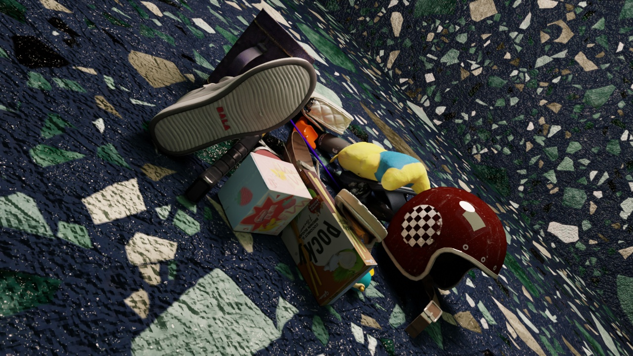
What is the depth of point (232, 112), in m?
0.666
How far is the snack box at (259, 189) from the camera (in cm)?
69.1
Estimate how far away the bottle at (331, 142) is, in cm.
112.9
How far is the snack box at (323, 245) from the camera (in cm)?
70.5
